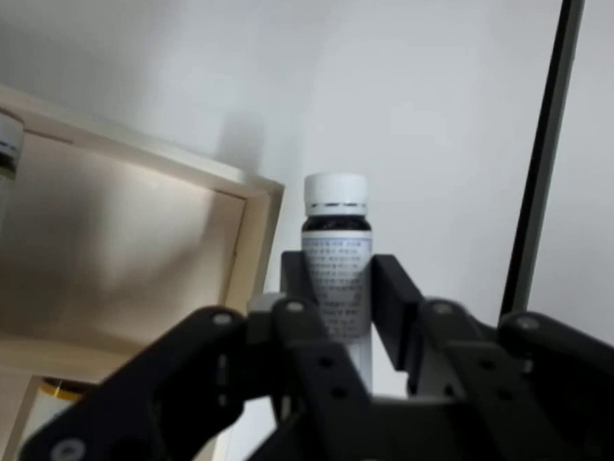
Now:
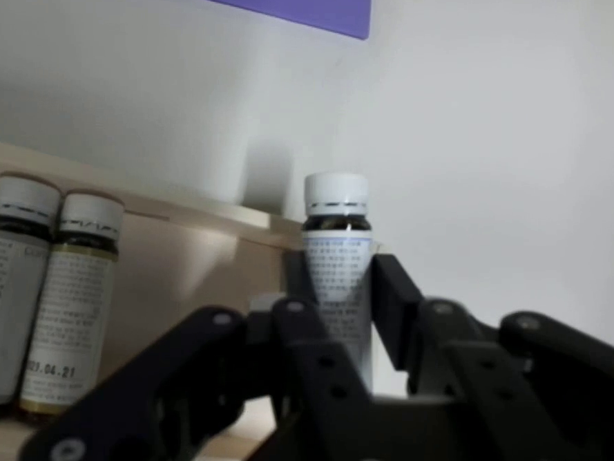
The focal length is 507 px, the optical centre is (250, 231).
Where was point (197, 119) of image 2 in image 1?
[110, 46]
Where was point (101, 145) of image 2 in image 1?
[6, 61]
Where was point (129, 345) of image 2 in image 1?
[25, 263]
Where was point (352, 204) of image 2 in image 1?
moved
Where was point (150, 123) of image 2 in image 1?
[60, 44]
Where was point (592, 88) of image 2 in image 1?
[501, 58]
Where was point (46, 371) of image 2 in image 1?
out of view
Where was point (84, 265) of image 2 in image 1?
out of view
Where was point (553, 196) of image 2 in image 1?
[451, 157]
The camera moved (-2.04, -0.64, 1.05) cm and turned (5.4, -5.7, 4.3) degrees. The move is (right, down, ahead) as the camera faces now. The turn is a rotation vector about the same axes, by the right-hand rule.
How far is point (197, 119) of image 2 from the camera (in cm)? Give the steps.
In image 1: (110, 46)
Lens distortion: small
Corrected for the turn = (110, 46) rotated by (-5.4, 5.7, -4.3) degrees = (155, 111)
Disparity in x = 155 - 197 = -42 px
Pixels from centre = 155 - 250 = -95 px
Depth = (focal length * move right - pixels from centre * move ahead) / disparity = (507 * (-2.04) - (-95) * 1.05) / (-42) = (-1034.28 - (-99.75)) / (-42) = -934.53 / (-42) = 22.3 cm
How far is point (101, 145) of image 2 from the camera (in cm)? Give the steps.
In image 1: (6, 61)
Lens distortion: small
Corrected for the turn = (6, 61) rotated by (-5.4, 5.7, -4.3) degrees = (61, 134)
Disparity in x = 61 - 101 = -40 px
Pixels from centre = 61 - 250 = -189 px
Depth = (focal length * move right - pixels from centre * move ahead) / disparity = (507 * (-2.04) - (-189) * 1.05) / (-40) = (-1034.28 - (-198.45)) / (-40) = -835.83 / (-40) = 20.9 cm
